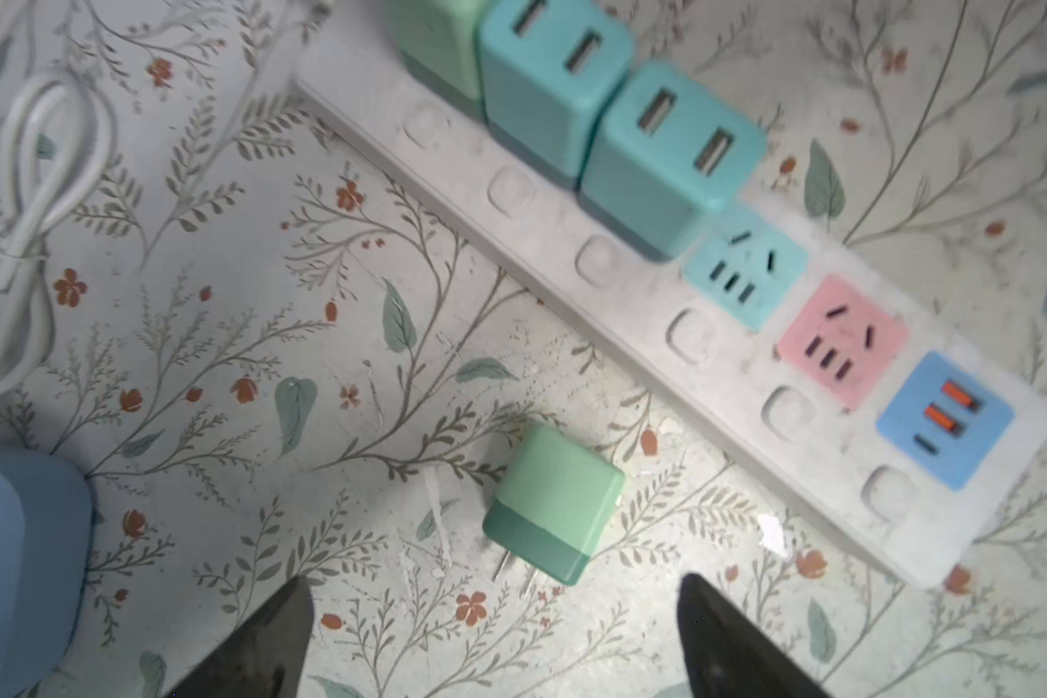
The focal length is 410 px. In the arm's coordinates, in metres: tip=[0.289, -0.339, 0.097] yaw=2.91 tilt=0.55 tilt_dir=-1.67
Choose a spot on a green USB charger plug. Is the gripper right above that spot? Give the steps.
Green USB charger plug: at (560, 488)
Where the gripper would land: (502, 525)
Error right in the image ≈ 0.022 m
Error up in the image ≈ 0.012 m
Image right, in the arm's axes = (cos(yaw), sin(yaw)) = (cos(2.91), sin(2.91)) = (-0.973, 0.230)
Image up, in the arm's axes = (-sin(yaw), cos(yaw)) = (-0.230, -0.973)
Move = error right * image right + error up * image up = 0.022 * (-0.973, 0.230) + 0.012 * (-0.230, -0.973) = (-0.024, -0.007) m
Goal = tip + move = (0.289, -0.339) + (-0.024, -0.007) = (0.265, -0.346) m
Distance to move = sqrt((-0.024)^2 + (-0.007)^2) = 0.025 m
Lined up (within 0.02 m)? 0.025 >= 0.02, so no
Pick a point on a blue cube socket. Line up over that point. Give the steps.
Blue cube socket: at (556, 49)
Where the gripper would land: (502, 525)
Error right in the image ≈ 0.017 m
Error up in the image ≈ 0.131 m
Image right, in the arm's axes = (cos(yaw), sin(yaw)) = (cos(2.91), sin(2.91)) = (-0.973, 0.230)
Image up, in the arm's axes = (-sin(yaw), cos(yaw)) = (-0.230, -0.973)
Move = error right * image right + error up * image up = 0.017 * (-0.973, 0.230) + 0.131 * (-0.230, -0.973) = (-0.047, -0.124) m
Goal = tip + move = (0.289, -0.339) + (-0.047, -0.124) = (0.242, -0.463) m
Distance to move = sqrt((-0.047)^2 + (-0.124)^2) = 0.133 m
Lined up before the move (within 0.02 m)? 0.133 >= 0.02, so no
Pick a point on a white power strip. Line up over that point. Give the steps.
White power strip: at (811, 447)
Where the gripper would land: (502, 525)
Error right in the image ≈ 0.111 m
Error up in the image ≈ 0.027 m
Image right, in the arm's axes = (cos(yaw), sin(yaw)) = (cos(2.91), sin(2.91)) = (-0.973, 0.230)
Image up, in the arm's axes = (-sin(yaw), cos(yaw)) = (-0.230, -0.973)
Move = error right * image right + error up * image up = 0.111 * (-0.973, 0.230) + 0.027 * (-0.230, -0.973) = (-0.114, -0.001) m
Goal = tip + move = (0.289, -0.339) + (-0.114, -0.001) = (0.175, -0.340) m
Distance to move = sqrt((-0.114)^2 + (-0.001)^2) = 0.114 m
Lined up before the move (within 0.02 m)? 0.114 >= 0.02, so no
